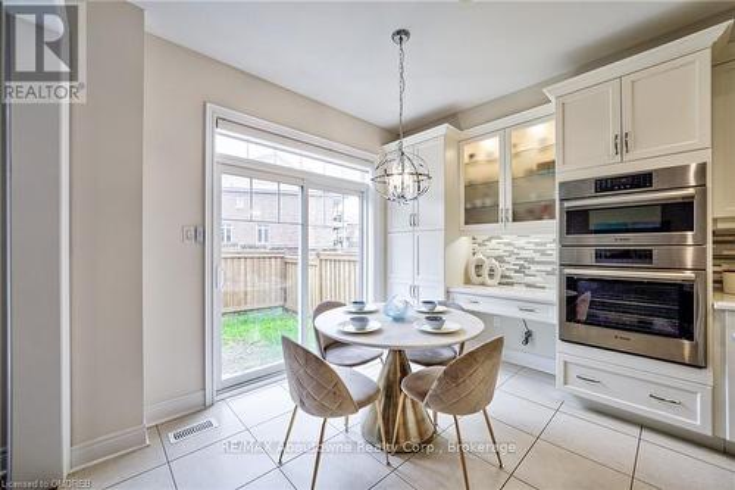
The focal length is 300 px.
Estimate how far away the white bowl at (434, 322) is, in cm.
178.2
